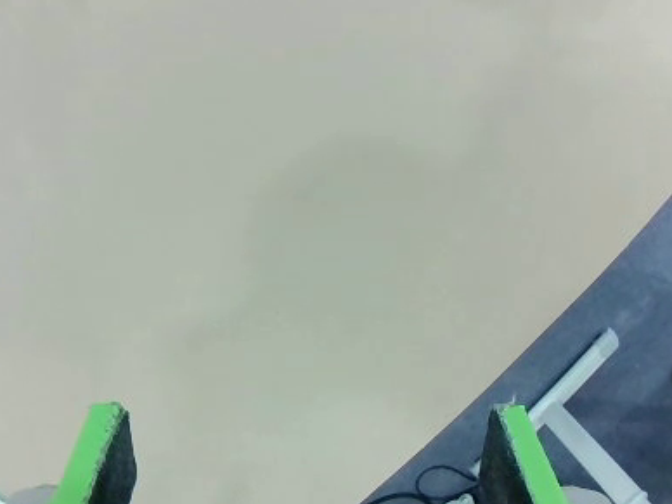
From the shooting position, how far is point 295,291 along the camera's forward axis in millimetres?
322

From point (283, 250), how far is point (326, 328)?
0.050 metres

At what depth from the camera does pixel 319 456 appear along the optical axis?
358 mm

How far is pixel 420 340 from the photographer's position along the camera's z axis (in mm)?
347

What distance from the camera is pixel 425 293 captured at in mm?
339

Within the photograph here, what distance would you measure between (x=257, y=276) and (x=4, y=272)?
0.129m

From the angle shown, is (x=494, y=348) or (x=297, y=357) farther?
(x=494, y=348)

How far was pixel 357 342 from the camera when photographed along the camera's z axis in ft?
1.113

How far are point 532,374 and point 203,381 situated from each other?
4.154ft

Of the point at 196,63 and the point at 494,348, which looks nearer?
the point at 196,63

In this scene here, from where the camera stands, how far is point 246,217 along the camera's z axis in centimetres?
30.5

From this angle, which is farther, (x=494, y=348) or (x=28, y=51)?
(x=494, y=348)

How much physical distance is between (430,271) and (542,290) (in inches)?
2.92

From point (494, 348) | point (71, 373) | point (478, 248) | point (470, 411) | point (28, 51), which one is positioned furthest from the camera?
point (470, 411)

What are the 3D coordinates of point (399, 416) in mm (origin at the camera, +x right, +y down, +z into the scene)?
(37, 96, 361)

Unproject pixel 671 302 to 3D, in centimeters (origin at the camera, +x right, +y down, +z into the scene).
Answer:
(87.5, 12.6, 148.5)

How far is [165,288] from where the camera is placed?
0.306 m

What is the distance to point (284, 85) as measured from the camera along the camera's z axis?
290 mm

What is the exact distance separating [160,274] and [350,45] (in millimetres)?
145

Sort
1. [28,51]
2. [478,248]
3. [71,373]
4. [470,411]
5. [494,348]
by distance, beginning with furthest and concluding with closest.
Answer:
[470,411]
[494,348]
[478,248]
[71,373]
[28,51]

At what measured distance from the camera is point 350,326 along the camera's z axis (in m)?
0.335

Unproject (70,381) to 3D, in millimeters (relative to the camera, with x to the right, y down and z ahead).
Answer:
(-141, 69, 310)

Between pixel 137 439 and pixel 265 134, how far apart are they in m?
0.180
